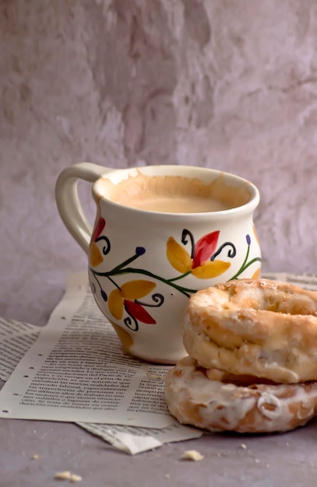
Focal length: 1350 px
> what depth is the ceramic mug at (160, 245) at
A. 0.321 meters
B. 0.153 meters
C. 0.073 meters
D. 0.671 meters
D. 0.671 meters
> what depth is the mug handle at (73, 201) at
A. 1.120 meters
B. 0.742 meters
B. 0.742 meters
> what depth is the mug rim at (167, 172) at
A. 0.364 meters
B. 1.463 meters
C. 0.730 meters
C. 0.730 meters
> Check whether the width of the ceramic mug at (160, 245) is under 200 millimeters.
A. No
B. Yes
B. Yes
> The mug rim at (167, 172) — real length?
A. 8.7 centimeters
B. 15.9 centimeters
A. 8.7 centimeters
